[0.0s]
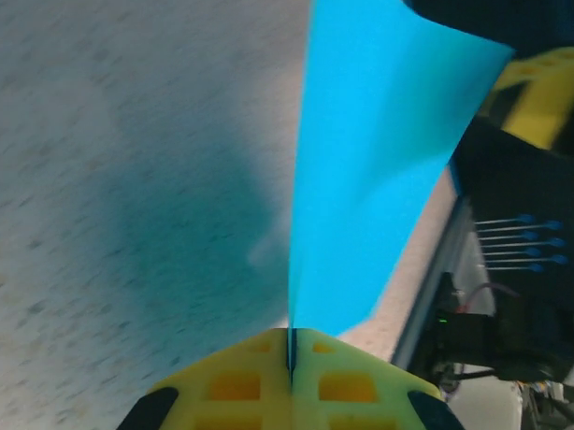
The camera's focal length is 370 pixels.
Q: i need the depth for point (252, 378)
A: 7.0 centimeters
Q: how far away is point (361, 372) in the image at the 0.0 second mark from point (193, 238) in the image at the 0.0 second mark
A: 15.8 centimeters
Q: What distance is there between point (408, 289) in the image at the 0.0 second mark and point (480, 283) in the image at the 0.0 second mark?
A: 35.8 centimeters
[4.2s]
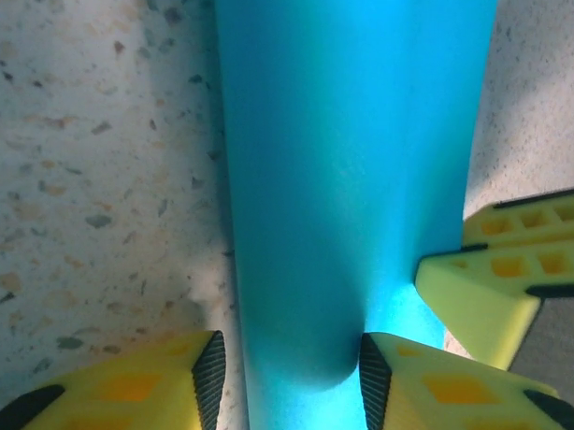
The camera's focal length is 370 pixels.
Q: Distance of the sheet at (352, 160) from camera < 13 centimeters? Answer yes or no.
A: yes
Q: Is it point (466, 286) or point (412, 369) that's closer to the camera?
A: point (412, 369)
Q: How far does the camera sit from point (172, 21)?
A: 6.6 centimeters
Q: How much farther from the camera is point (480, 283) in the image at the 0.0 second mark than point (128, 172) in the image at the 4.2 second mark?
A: 63.3 centimeters
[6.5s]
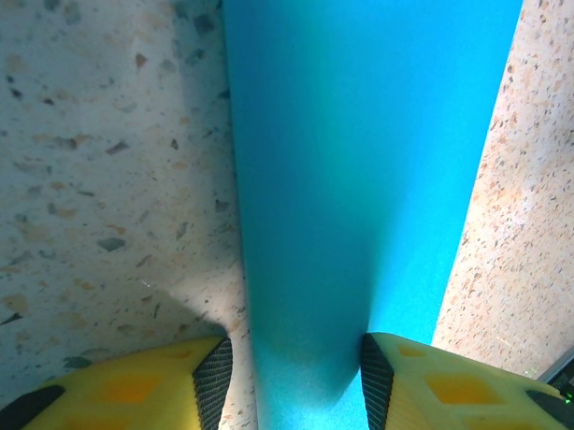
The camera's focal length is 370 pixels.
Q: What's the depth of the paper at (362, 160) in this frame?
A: 7.6 centimeters
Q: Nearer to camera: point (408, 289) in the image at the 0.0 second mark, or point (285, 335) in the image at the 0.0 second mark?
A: point (285, 335) in the image at the 0.0 second mark
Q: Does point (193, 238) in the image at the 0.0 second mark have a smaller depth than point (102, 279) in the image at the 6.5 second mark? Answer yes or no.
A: no
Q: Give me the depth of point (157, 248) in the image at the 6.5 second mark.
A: 7.0 centimeters
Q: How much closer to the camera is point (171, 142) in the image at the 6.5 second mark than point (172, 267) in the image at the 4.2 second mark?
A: 2.0 centimeters
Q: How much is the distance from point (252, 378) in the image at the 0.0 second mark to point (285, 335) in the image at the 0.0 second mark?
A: 1.6 centimeters
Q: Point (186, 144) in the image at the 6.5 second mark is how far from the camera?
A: 6.5 centimeters
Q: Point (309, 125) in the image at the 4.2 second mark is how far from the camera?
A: 7.0 centimeters
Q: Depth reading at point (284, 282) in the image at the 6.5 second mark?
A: 8.3 centimeters
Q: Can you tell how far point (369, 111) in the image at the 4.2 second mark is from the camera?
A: 7.5 centimeters
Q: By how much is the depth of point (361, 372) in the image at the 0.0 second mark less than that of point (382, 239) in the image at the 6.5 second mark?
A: 2.0 centimeters
